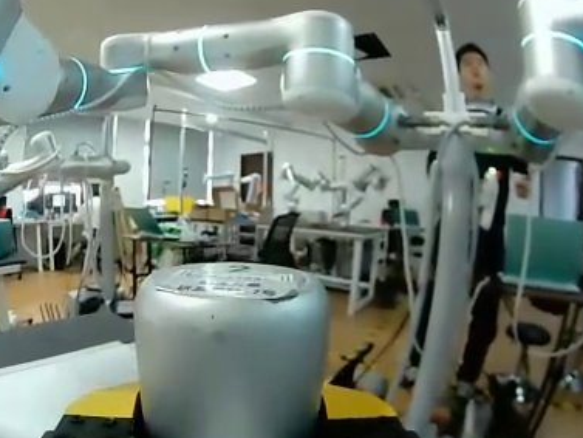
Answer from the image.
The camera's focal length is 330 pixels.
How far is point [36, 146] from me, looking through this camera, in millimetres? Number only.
1009

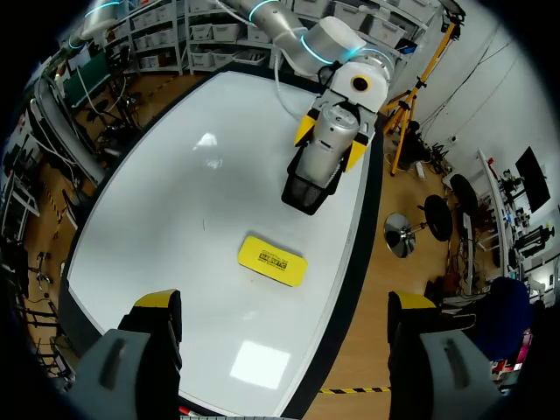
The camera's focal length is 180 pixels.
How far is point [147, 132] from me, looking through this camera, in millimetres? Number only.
372

